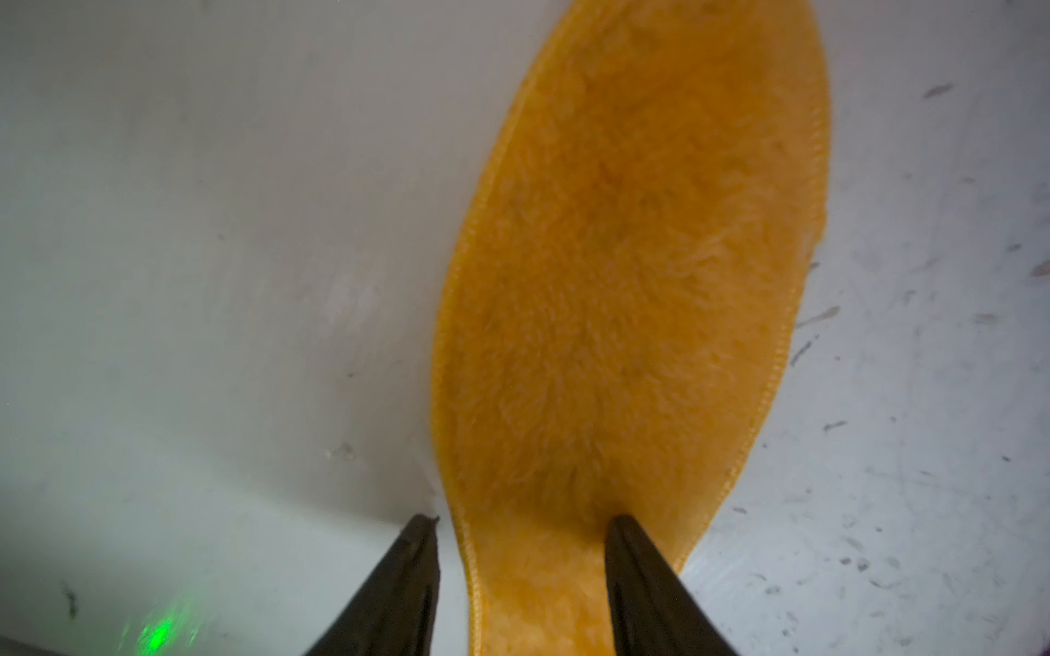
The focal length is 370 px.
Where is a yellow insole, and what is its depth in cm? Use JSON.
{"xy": [624, 285], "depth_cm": 8.0}
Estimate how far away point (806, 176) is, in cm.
7.6
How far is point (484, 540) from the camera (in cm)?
9.8
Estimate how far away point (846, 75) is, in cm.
7.2
